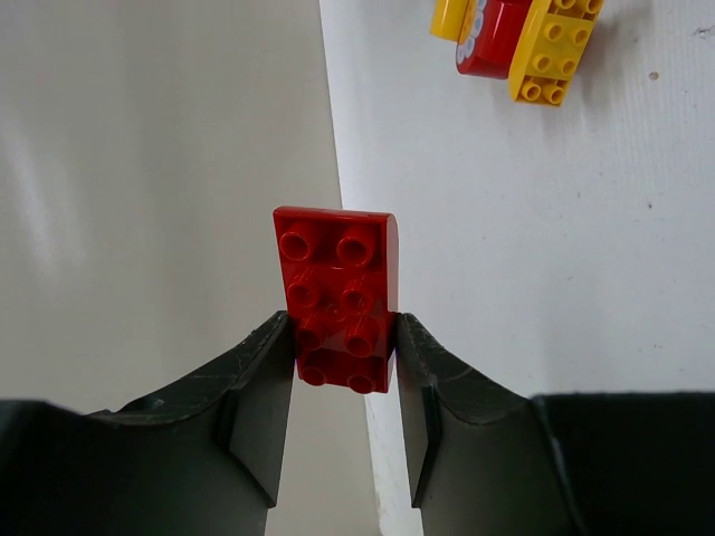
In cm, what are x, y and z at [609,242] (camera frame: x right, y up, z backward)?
(15.6, 2.0, -27.3)

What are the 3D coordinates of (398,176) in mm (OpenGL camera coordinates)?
(44, 114, -512)

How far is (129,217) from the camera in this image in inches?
22.68

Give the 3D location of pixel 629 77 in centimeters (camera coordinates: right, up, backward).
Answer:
(15.5, 11.3, -24.9)

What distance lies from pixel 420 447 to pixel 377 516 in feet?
2.376

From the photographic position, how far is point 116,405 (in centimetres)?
56.9

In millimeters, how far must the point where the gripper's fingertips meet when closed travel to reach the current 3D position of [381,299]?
28

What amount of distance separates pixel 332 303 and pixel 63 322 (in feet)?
1.837

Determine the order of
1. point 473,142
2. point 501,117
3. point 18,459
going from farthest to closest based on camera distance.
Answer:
point 473,142 → point 501,117 → point 18,459

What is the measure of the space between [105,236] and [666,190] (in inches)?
23.58

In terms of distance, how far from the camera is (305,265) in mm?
125

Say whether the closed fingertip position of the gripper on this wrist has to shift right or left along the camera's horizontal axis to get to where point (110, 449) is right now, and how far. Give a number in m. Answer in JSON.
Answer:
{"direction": "left", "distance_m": 0.021}

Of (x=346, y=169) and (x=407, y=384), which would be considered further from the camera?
(x=346, y=169)

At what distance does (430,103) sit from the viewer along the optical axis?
0.434m

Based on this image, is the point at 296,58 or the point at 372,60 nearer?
the point at 372,60

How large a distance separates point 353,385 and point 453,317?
0.315 m

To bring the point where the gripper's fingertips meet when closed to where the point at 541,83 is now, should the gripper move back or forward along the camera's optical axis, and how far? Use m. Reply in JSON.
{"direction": "forward", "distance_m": 0.106}

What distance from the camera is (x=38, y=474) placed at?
1.44 inches

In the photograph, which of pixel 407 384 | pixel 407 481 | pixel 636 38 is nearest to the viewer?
pixel 407 384

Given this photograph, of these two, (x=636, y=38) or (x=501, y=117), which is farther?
(x=501, y=117)

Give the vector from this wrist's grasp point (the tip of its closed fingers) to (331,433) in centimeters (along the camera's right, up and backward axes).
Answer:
(-4.0, -23.2, -53.0)

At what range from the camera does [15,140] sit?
0.529 m

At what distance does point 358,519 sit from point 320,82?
69.3cm

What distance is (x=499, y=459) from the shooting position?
0.147ft

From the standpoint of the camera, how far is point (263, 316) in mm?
641

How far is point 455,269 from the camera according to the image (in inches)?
16.89

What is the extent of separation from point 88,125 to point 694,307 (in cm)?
65.7
